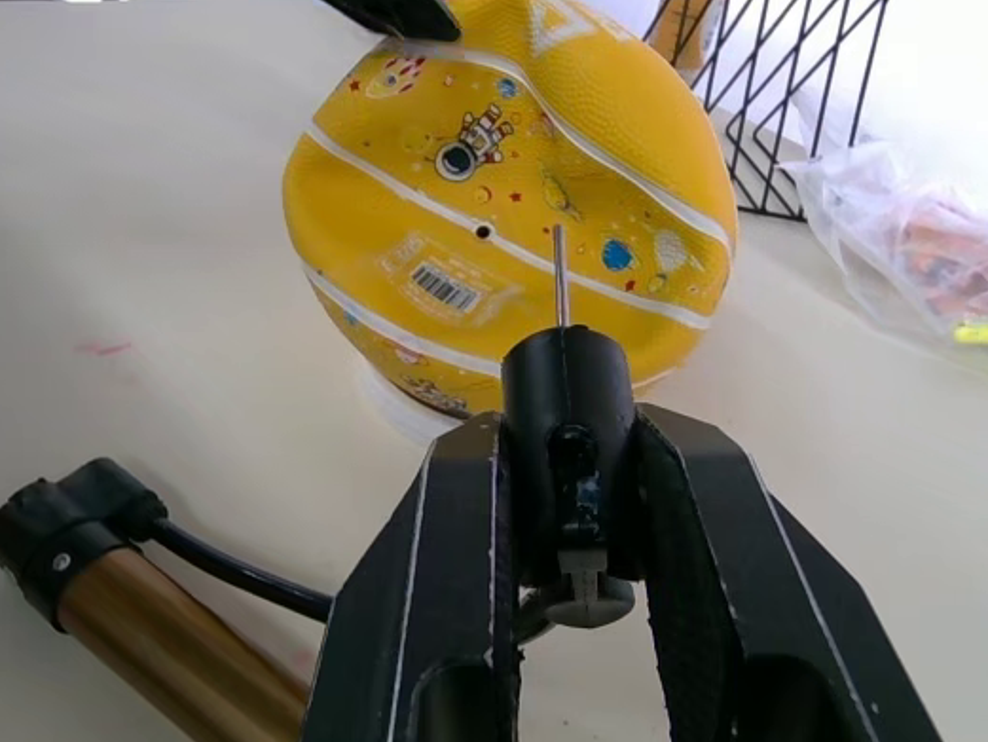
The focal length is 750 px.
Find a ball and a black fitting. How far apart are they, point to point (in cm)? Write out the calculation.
Ball: at (495, 202), depth ≈ 29.1 cm
Black fitting: at (564, 431), depth ≈ 8.9 cm
Gap in the image plane ≈ 7.7 cm
Depth gap = 29.1 - 8.9 = 20.2 cm
Distance = √(gap in the image plane² + depth gap²) = √(7.7² + 20.2²) = 21.6 cm
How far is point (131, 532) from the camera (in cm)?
22.7
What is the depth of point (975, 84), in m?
0.640
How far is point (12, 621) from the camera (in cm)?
21.3
